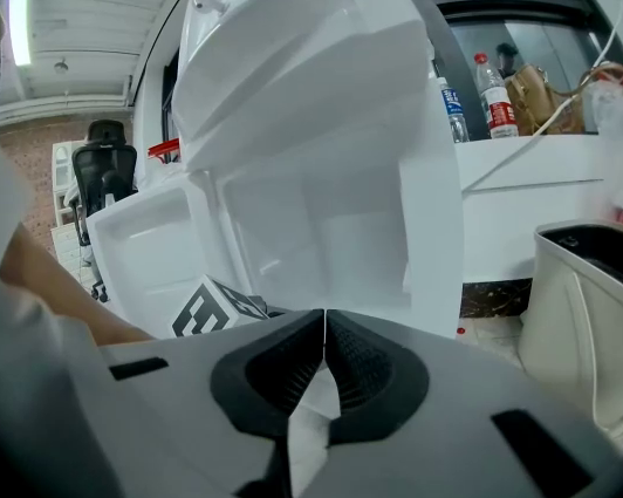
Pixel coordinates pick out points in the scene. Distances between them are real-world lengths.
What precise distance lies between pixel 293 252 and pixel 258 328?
10.16 inches

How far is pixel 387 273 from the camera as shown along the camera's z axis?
304 mm

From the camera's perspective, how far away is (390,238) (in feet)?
0.91

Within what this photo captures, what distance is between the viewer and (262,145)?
0.532 feet

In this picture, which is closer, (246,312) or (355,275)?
(246,312)

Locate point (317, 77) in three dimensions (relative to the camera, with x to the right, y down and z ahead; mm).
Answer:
(1, -103, 79)

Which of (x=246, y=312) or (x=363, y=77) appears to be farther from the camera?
(x=246, y=312)

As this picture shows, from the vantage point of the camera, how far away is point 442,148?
0.08 meters

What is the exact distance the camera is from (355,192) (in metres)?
0.28

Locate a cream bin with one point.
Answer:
(613, 308)

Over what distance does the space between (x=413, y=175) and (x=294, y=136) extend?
11.0 cm

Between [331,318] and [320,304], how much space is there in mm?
321

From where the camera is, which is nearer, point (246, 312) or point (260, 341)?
point (260, 341)

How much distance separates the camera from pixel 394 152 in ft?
0.32

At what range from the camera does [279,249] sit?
1.035 feet

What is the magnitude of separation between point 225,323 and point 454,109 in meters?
0.58

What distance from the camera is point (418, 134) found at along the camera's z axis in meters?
0.08

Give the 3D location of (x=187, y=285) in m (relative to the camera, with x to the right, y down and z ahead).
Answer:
(-0.228, 0.071, 0.299)
